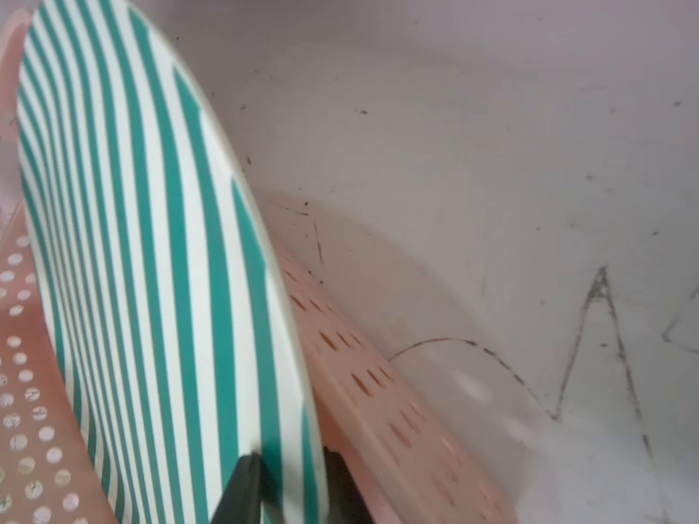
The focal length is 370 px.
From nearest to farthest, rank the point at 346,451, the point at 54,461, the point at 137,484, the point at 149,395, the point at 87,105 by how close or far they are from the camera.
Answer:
the point at 346,451 < the point at 87,105 < the point at 149,395 < the point at 137,484 < the point at 54,461

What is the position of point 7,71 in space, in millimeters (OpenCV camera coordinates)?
(-161, -85, 150)

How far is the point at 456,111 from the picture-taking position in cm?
15.8

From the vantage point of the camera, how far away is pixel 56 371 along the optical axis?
226mm

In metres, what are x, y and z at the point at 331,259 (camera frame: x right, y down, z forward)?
(-0.009, -0.001, 0.172)

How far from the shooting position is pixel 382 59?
17.2cm

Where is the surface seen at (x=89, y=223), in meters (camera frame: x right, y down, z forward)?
(-0.110, -0.015, 0.141)

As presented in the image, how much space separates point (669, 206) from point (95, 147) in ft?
0.627

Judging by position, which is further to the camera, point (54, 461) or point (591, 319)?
point (54, 461)

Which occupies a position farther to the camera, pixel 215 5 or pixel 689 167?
pixel 215 5

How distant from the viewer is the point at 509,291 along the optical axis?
147mm

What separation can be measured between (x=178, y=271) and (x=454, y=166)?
11.2cm

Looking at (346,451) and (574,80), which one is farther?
(574,80)

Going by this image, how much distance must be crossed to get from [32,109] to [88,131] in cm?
6.0

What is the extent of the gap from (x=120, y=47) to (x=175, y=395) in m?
0.104

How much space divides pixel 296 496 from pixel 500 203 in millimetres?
119

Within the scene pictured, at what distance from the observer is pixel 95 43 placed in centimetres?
9.9

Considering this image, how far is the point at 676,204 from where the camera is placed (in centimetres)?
13.3

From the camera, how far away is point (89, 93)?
0.112 m

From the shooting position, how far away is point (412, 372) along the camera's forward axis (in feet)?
0.512

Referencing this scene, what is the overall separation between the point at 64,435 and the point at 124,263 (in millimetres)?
161

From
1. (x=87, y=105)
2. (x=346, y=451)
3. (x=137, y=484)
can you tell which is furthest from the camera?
(x=137, y=484)

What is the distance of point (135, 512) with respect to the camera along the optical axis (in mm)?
177
